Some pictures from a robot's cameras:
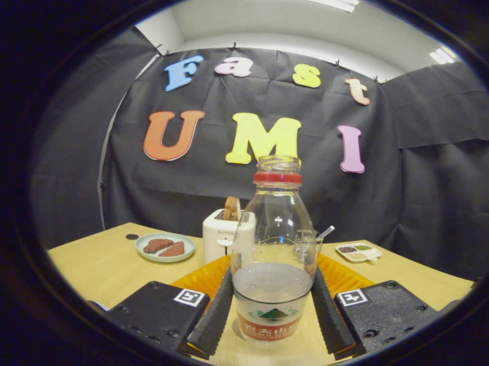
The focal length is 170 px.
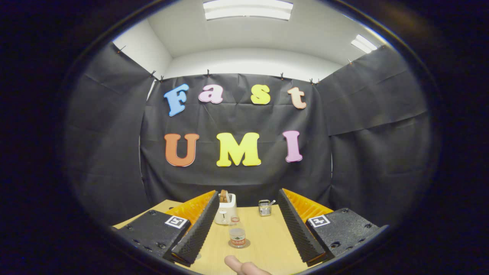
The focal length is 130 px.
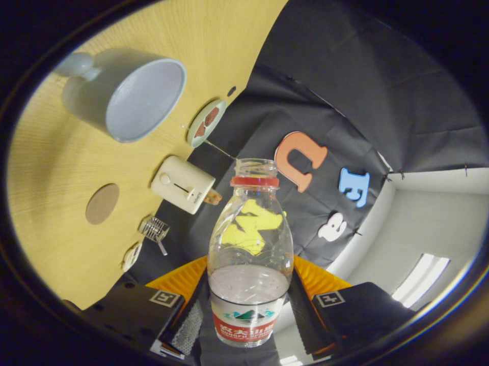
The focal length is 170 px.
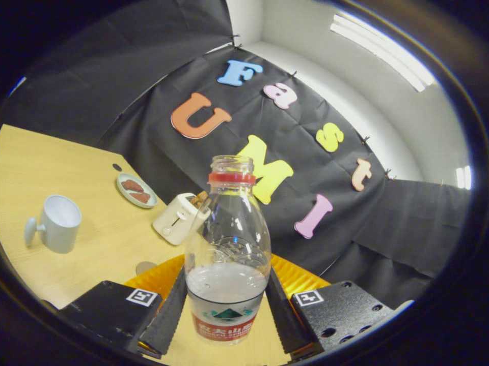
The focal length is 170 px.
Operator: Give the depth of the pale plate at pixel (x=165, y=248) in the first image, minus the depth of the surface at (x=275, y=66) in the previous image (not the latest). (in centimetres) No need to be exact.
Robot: -22 centimeters.
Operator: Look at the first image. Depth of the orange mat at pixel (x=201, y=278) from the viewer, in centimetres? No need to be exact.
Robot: 9 centimeters.
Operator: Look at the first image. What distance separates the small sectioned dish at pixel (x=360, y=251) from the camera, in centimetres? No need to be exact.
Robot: 45 centimeters.
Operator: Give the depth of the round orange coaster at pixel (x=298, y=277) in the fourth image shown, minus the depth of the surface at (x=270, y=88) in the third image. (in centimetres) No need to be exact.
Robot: -69 centimeters.
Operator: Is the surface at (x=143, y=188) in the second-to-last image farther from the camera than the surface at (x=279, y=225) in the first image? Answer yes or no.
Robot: Yes.
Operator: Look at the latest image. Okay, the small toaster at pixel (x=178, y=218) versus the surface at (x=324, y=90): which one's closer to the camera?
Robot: The small toaster at pixel (x=178, y=218).
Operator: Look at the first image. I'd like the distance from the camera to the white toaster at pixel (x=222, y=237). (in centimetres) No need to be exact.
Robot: 32 centimeters.
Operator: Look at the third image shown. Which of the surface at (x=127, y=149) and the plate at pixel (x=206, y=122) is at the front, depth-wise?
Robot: The surface at (x=127, y=149).
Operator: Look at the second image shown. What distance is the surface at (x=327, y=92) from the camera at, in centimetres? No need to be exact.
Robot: 105 centimeters.
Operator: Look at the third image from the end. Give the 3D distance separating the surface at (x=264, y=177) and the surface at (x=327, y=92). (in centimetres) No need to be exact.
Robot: 118 centimeters.
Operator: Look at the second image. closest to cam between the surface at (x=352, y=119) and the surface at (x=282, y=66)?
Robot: The surface at (x=352, y=119).
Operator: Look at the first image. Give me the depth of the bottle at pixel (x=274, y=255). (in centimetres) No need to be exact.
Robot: 9 centimeters.
